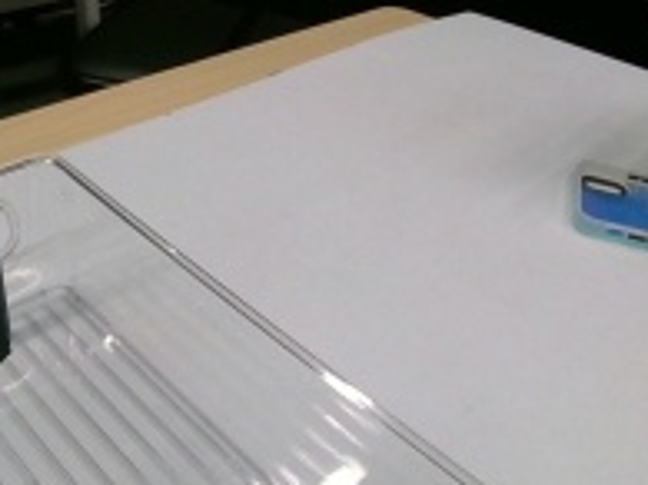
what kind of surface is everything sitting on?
a white sheet on a wooden table

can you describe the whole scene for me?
a clear plastic tray with a ribbed bottom sits at the lower left, with something dark partly visible at the left edge. over on the right, a blue item with a pale edge is cut off by the frame. they're on a white surface over a light wood table, and the background is dark.

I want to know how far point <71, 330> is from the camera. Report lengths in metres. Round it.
The depth of point <71, 330> is 0.33 m.

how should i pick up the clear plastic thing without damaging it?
grip the rim gently, don't squeeze hard

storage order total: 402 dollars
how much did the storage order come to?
the storage order came to 402 dollars.

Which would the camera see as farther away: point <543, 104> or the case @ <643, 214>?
Checking point <543, 104> against the case @ <643, 214>, the farther from the camera turns out to be point <543, 104>.

